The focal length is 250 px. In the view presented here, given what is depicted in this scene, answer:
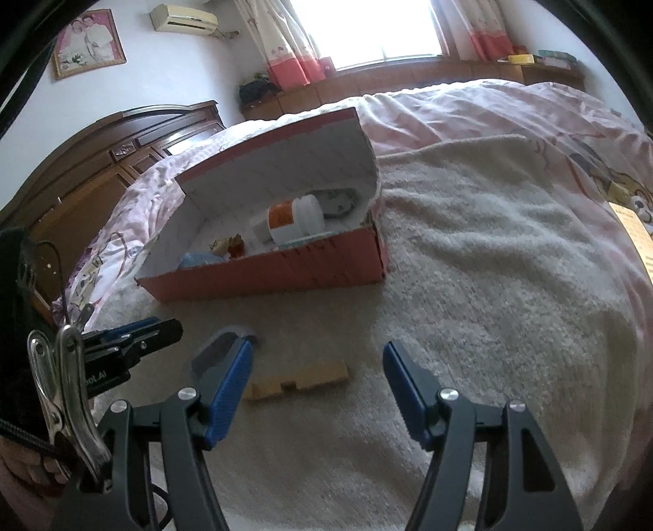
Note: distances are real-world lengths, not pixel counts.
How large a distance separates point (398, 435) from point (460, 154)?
11.80 inches

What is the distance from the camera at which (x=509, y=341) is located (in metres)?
0.115

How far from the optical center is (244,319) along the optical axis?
207 millimetres

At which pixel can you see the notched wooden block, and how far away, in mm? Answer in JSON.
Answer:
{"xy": [300, 380], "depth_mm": 146}

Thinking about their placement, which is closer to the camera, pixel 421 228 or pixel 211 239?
pixel 421 228

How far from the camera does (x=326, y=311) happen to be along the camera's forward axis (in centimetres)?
18.3

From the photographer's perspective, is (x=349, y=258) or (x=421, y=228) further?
(x=421, y=228)

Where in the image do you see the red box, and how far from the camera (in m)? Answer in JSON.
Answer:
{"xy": [265, 278], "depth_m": 0.194}

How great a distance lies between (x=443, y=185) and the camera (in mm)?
223

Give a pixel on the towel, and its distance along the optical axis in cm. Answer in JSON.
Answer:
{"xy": [490, 286], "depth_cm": 14.2}

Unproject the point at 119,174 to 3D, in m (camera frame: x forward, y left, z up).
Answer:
(0.840, 0.941, 0.504)

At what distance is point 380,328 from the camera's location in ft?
0.521

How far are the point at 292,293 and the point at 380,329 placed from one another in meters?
0.080

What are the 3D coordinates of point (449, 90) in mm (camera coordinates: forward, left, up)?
(382, -302, 427)

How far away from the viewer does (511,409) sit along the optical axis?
0.184 feet

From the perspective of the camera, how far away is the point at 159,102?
110.5 centimetres

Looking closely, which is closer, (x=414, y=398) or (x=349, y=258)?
(x=414, y=398)

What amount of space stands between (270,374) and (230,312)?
79 mm

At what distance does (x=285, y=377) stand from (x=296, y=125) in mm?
249

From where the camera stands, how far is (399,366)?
3.60 inches
